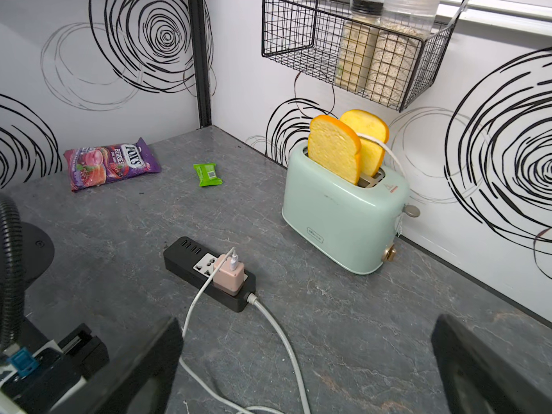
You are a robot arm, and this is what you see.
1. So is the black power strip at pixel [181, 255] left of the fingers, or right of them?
left
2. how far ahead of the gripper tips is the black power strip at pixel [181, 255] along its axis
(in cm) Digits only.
27.1
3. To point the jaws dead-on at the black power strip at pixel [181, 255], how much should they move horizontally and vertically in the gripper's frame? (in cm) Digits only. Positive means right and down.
(-21.3, 21.1)
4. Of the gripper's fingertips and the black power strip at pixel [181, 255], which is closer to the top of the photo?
the black power strip at pixel [181, 255]
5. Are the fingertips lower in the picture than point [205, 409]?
no
